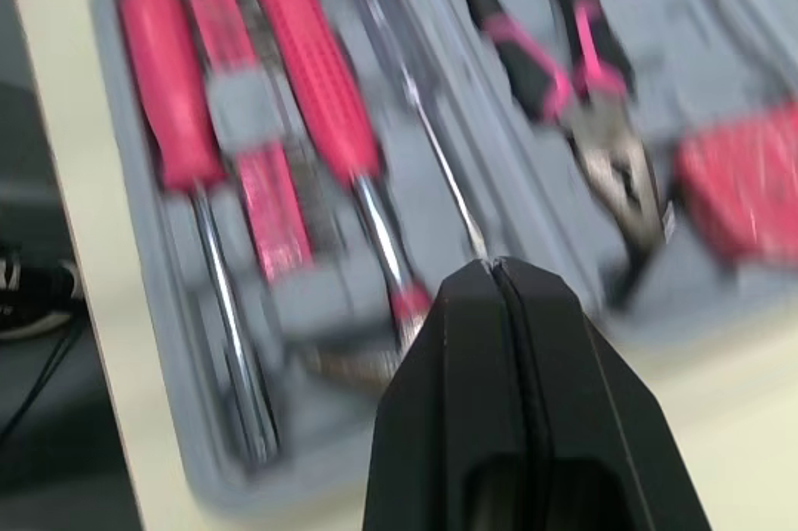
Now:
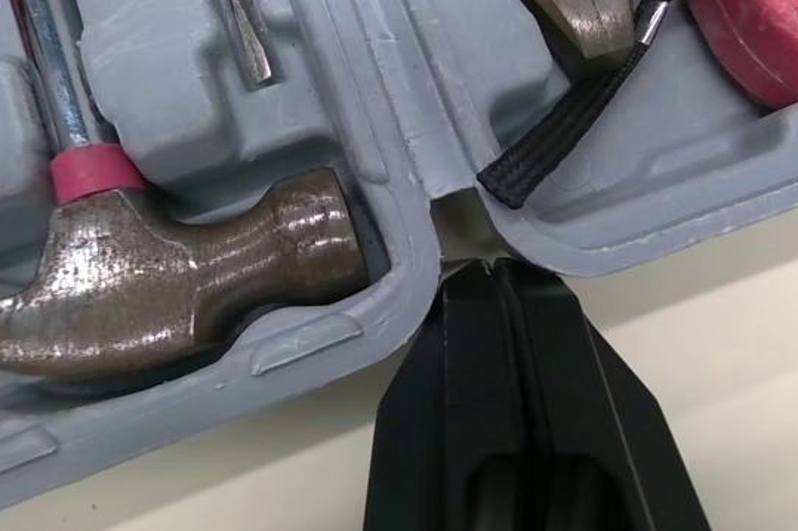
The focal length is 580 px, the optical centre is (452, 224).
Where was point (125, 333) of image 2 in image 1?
hidden
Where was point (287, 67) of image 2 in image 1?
[499, 250]
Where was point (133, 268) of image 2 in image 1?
hidden
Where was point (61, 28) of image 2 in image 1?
[386, 231]
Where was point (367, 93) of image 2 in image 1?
[545, 264]
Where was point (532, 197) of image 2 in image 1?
[619, 312]
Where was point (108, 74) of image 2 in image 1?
[415, 254]
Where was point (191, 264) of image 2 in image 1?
hidden
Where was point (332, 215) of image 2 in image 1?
hidden
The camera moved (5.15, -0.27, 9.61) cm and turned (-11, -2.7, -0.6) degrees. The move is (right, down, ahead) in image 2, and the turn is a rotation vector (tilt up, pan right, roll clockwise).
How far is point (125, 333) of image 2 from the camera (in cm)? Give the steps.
In image 1: hidden, so can't triangulate
Depth ≈ 8.0 cm
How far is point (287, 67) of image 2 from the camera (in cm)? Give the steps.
In image 1: (499, 250)
Lens distortion: small
Corrected for the turn = (499, 250) rotated by (11, 2.7, 0.6) degrees = (528, 138)
Disparity in x = 528 - 287 = 241 px
Pixels from centre = 528 - 452 = 76 px
Depth = (focal length × move right - pixels from centre × move ahead) / disparity = (580 × 5.15 - 76 × 9.61) / 241 = (2987 - 730.36) / 241 = 2256.64 / 241 = 9.4 cm
